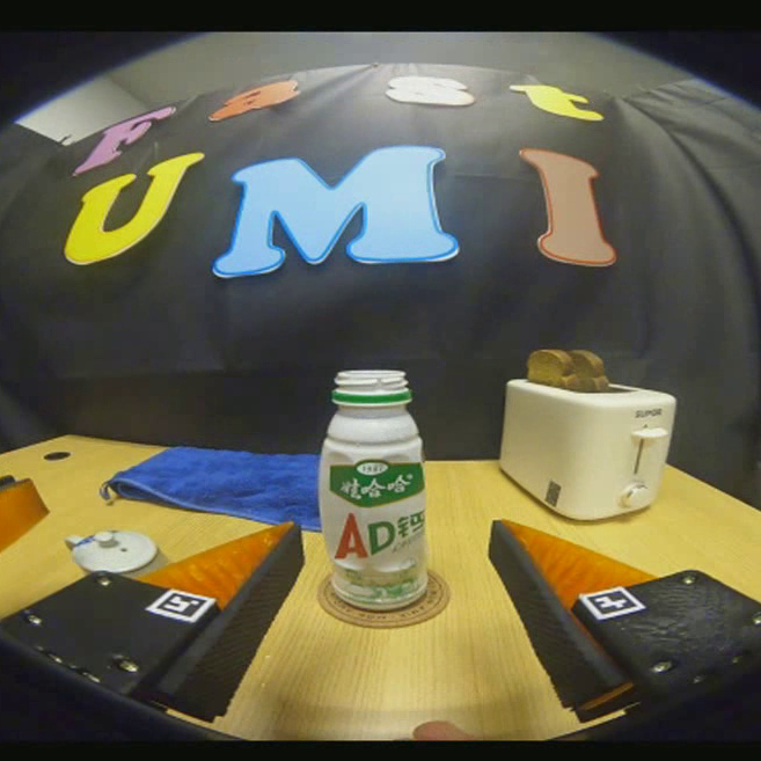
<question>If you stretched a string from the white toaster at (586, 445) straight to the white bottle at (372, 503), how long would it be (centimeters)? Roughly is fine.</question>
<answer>22 cm.</answer>
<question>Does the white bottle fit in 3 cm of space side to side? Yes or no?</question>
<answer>No.</answer>
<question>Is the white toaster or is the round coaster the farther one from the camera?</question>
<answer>The white toaster.</answer>
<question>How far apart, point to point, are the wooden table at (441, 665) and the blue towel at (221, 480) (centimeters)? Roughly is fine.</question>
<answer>33 cm.</answer>
